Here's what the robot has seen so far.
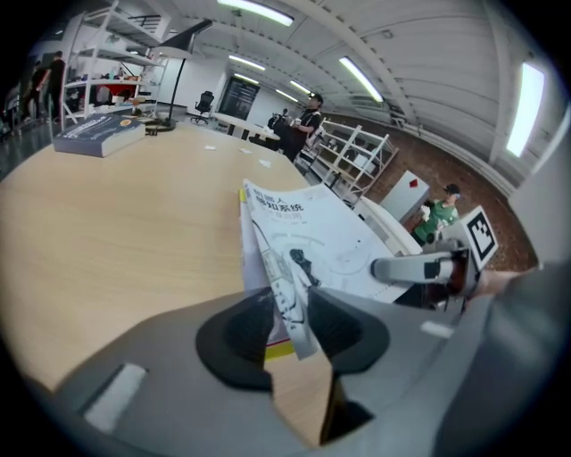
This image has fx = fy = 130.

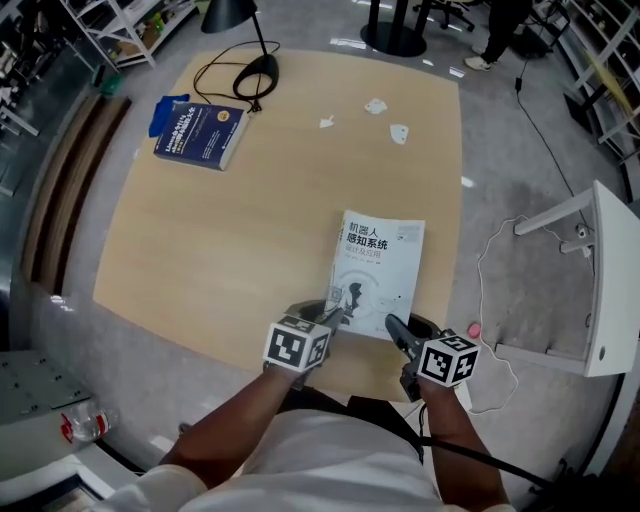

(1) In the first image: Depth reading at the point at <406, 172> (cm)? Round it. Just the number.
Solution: 190
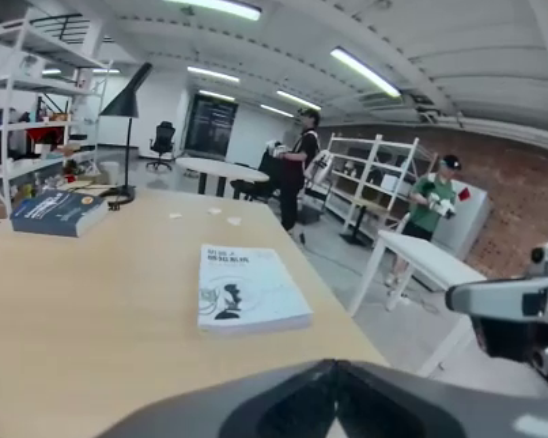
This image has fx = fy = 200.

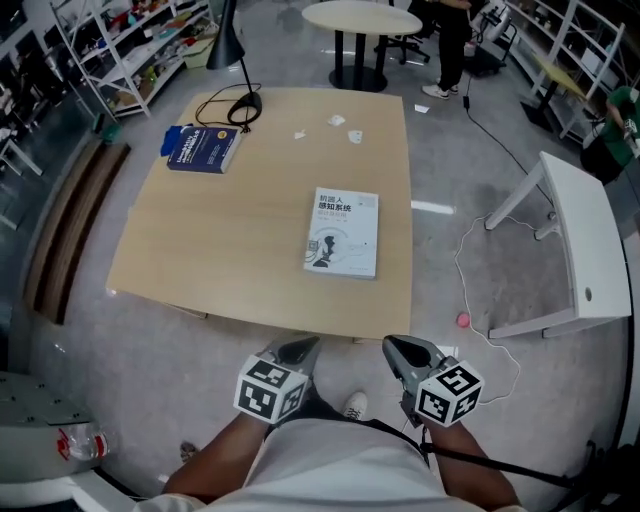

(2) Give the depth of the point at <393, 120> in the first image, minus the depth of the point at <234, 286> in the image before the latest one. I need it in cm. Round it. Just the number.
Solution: 184
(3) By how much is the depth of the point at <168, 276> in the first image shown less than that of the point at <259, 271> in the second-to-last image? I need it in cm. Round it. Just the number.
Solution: 35
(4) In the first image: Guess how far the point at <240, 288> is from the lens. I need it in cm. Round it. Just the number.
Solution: 13
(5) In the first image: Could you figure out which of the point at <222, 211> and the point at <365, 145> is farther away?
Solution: point at <365, 145>
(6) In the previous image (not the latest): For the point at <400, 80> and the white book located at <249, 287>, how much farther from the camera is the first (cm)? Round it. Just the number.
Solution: 229
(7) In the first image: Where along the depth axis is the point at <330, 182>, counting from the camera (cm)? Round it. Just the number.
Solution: 375
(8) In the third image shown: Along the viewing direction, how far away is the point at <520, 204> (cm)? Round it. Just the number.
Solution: 151
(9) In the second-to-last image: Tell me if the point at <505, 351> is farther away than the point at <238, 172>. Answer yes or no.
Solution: no
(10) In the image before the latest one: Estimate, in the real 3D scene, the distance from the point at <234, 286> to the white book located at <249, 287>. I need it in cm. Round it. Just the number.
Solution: 3
